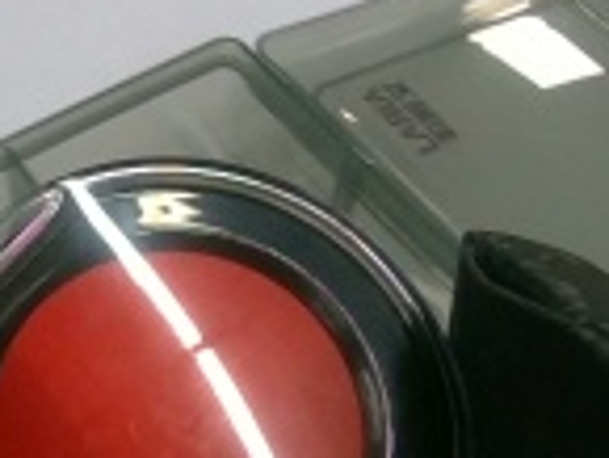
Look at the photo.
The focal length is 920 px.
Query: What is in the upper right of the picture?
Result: clear plastic with printed text
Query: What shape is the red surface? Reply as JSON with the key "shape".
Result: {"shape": "circle"}
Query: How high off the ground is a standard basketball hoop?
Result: 10 feet (about 3.05 metres)
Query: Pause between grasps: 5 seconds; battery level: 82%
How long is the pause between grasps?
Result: The pause between grasps is 5 seconds.
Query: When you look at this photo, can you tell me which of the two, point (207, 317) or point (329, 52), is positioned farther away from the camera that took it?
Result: Point (329, 52)
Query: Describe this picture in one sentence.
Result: A round red item with a shiny dark rim is seen up close, with see-through plastic behind it and a black gripper finger on the right.
